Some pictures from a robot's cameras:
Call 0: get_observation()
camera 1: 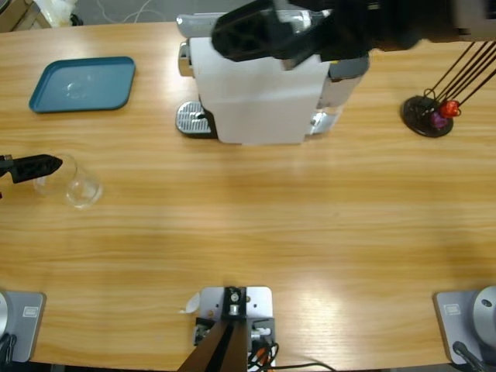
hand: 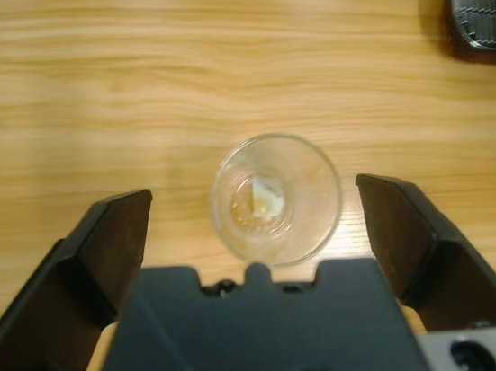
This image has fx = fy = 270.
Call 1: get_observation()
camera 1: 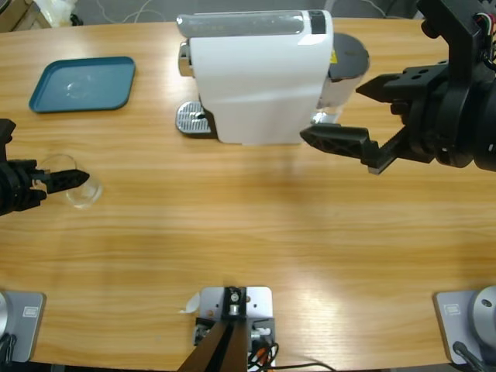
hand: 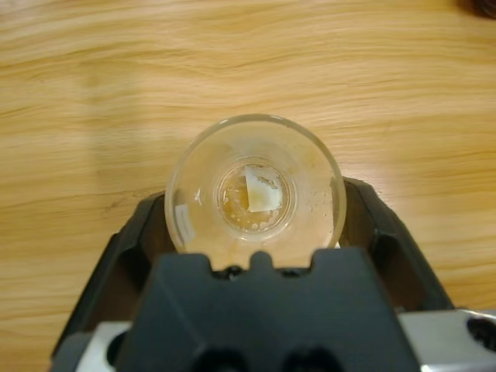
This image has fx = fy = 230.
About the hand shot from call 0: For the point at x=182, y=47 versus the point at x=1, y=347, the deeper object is the point at x=182, y=47.
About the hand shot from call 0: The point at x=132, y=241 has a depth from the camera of 0.105 m.
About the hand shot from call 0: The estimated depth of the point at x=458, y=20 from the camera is 0.222 m.
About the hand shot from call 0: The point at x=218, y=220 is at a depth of 0.218 m.
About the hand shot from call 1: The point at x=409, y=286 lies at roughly 0.073 m from the camera.
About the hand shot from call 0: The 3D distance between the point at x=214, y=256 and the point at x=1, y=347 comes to 0.165 m.
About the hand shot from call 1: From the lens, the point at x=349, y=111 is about 0.170 m away.
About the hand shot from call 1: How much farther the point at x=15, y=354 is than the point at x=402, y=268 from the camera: 0.103 m.
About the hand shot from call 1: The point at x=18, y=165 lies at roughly 0.169 m from the camera.
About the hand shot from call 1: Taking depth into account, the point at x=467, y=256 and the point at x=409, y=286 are 0.163 m apart.
